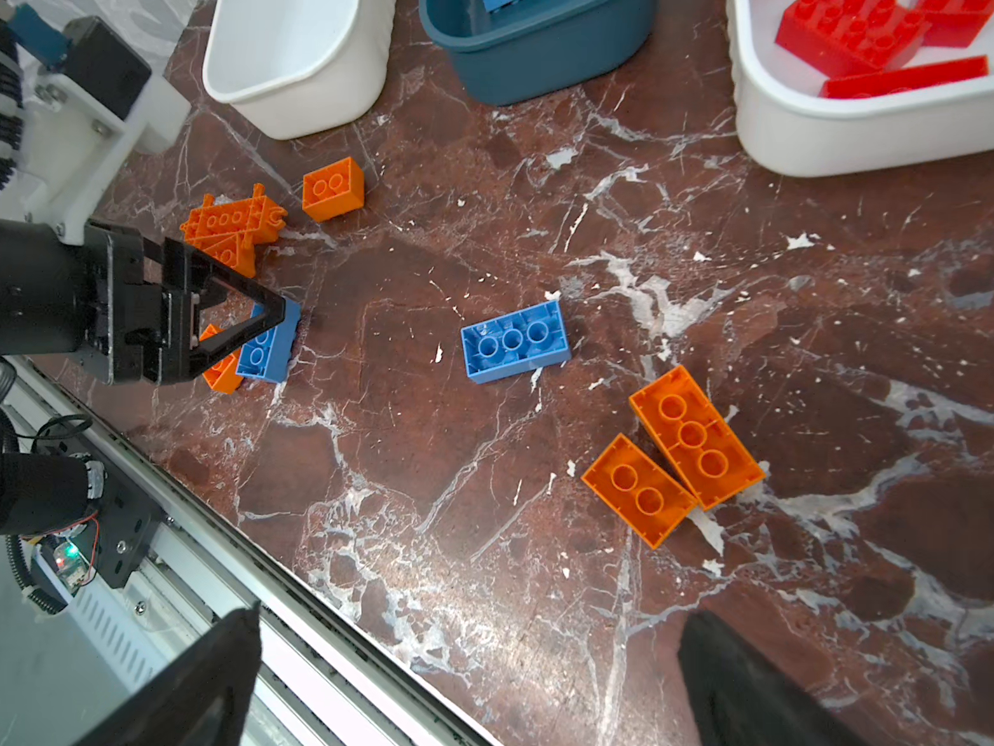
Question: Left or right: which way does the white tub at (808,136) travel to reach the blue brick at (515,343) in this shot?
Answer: Left.

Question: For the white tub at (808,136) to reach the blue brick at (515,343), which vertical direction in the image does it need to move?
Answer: Down.

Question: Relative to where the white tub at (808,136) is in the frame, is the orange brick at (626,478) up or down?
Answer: Down.

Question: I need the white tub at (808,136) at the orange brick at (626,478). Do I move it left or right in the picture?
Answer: Left.

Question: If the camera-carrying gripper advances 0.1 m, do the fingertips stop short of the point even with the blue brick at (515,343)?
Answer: Yes.

